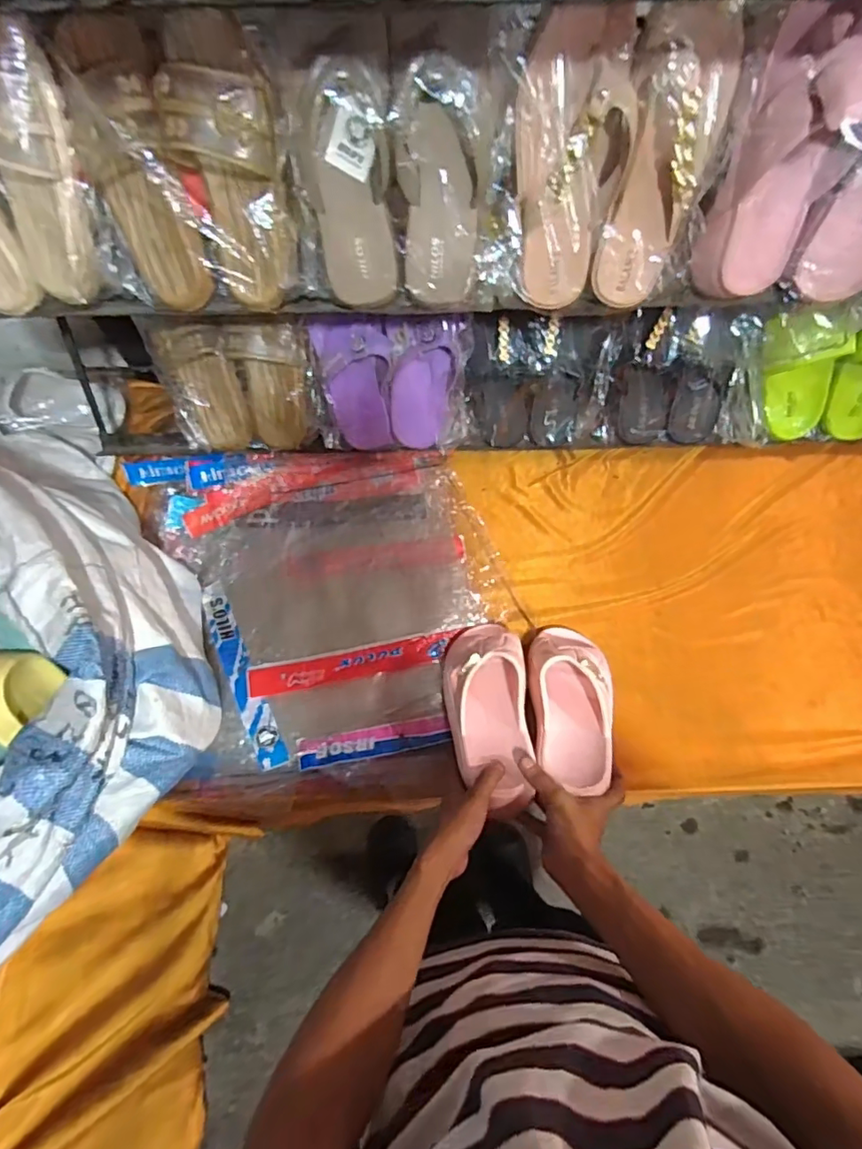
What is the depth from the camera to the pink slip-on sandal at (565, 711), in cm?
68.1
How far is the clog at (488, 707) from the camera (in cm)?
66.4
